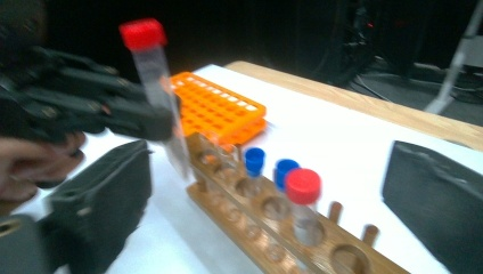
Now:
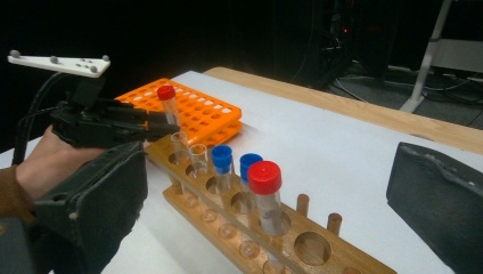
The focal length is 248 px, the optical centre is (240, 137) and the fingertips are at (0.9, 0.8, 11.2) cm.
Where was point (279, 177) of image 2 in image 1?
[320, 187]
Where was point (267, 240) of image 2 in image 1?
[297, 247]
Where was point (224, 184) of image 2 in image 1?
[254, 187]
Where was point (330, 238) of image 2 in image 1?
[368, 252]
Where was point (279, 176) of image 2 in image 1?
[320, 186]
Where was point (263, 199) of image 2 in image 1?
[299, 208]
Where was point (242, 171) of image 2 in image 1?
[276, 177]
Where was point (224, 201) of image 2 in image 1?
[253, 204]
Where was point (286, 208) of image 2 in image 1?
[322, 218]
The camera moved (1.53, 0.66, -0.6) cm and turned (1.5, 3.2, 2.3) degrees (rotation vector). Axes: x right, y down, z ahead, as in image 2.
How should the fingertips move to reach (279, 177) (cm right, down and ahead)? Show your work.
Same point in image 1: (320, 187)
Lens distortion: small
Corrected for the turn = (320, 187) rotated by (-1.5, -3.2, -2.3) degrees = (307, 190)
Parallax in x = 307 - 279 = 28 px
Pixels from centre = 307 - 240 = 67 px
Depth = (focal length * move right - pixels from centre * move ahead) / parallax = (248 * 1.53 - 67 * (-0.6)) / 28 = (379.44 - (-40.2)) / 28 = 419.64 / 28 = 15.0 cm
Right of the camera = (x - centre x) * depth / focal length = (279 - 240) * 15.0 / 248 = 2.4 cm
Down from the camera = (y - centre y) * depth / focal length = (177 - 137) * 15.0 / 248 = 2.4 cm
Offset = (right, down, depth) - fingertips = (2.4, 2.4, 15.0) - (0.9, 0.8, 11.2) = (1.5, 1.6, 3.8) cm
If I closed now, would that point be between the fingertips? no
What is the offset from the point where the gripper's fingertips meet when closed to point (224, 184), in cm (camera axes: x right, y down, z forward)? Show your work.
Same point in image 1: (254, 187)
Lens distortion: small
Corrected for the turn = (254, 187) rotated by (-1.5, -3.2, -2.3) degrees = (242, 193)
Parallax in x = 242 - 224 = 18 px
Pixels from centre = 242 - 240 = 2 px
Depth = (focal length * move right - pixels from centre * move ahead) / parallax = (248 * 1.53 - 2 * (-0.6)) / 18 = (379.44 - (-1.2)) / 18 = 380.64 / 18 = 21.1 cm
Right of the camera = (x - centre x) * depth / focal length = (224 - 240) * 21.1 / 248 = -1.4 cm
Down from the camera = (y - centre y) * depth / focal length = (184 - 137) * 21.1 / 248 = 4.0 cm
Offset = (right, down, depth) - fingertips = (-1.4, 4.0, 21.1) - (0.9, 0.8, 11.2) = (-2.3, 3.2, 9.9) cm
If I closed now, would that point be between the fingertips? no
